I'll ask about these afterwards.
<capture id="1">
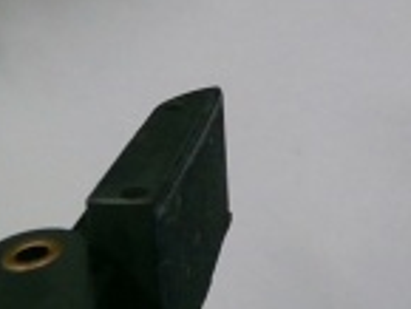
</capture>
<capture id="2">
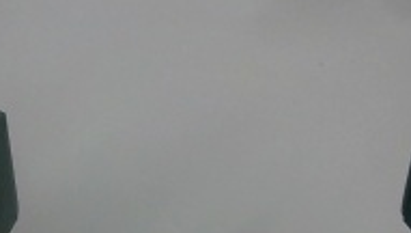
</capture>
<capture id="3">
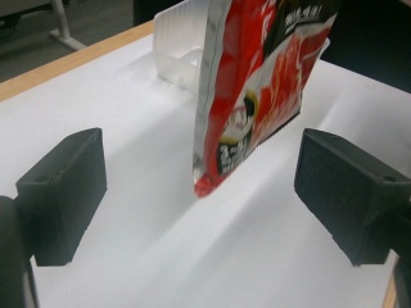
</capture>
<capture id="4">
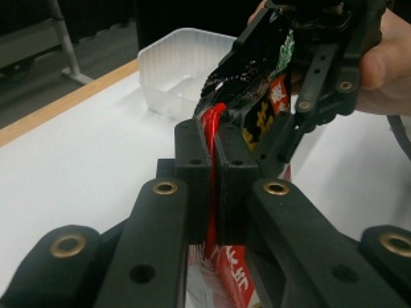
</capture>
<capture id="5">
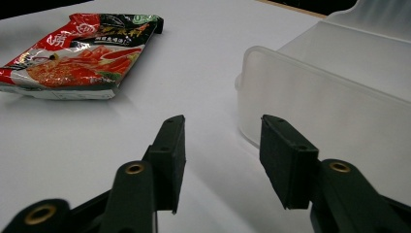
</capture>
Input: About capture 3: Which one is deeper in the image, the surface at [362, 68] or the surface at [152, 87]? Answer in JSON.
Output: {"result": "surface at [362, 68]"}
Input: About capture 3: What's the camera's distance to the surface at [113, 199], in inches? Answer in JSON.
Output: {"result_in": 12}
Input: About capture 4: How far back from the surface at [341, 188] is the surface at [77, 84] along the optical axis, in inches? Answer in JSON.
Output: {"result_in": 57}
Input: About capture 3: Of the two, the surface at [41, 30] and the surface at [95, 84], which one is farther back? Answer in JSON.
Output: {"result": "surface at [41, 30]"}
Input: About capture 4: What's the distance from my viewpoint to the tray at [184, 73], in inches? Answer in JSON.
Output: {"result_in": 21}
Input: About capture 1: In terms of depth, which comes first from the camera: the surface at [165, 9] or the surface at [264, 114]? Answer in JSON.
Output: {"result": "surface at [264, 114]"}
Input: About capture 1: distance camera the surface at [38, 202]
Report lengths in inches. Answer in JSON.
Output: {"result_in": 10}
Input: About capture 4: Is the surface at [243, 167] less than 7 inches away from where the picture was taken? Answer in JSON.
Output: {"result": true}
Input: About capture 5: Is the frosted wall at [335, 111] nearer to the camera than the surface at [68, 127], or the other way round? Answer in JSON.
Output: {"result": "frosted wall at [335, 111]"}
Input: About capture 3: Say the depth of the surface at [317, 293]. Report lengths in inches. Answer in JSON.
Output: {"result_in": 10}
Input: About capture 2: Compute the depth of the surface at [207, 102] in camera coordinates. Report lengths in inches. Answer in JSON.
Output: {"result_in": 10}
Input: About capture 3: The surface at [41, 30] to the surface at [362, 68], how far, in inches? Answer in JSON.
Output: {"result_in": 79}
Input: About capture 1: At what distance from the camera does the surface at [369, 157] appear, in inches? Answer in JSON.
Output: {"result_in": 10}
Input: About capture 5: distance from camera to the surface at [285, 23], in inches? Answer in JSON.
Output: {"result_in": 15}
